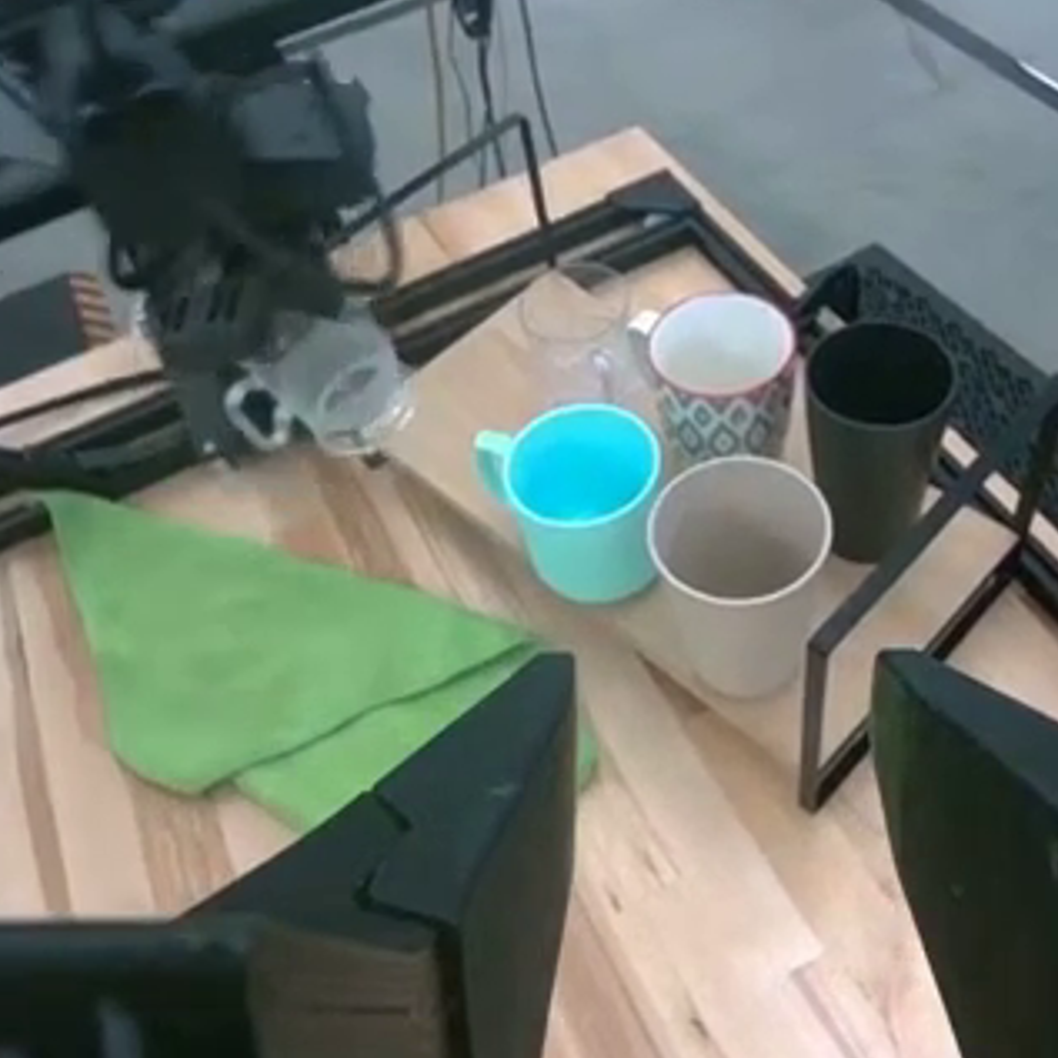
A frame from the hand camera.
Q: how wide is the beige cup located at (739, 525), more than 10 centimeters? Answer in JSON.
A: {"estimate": false}
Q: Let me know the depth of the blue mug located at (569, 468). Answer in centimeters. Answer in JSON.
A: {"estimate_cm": 62.4}
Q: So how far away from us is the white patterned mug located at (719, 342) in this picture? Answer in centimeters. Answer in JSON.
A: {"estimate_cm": 62.3}
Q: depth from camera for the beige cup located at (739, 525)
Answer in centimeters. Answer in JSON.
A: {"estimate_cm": 55.7}
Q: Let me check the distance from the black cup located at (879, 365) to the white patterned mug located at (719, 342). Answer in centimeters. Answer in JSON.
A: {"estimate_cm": 9.3}
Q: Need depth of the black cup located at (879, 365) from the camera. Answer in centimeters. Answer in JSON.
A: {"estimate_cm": 58.7}
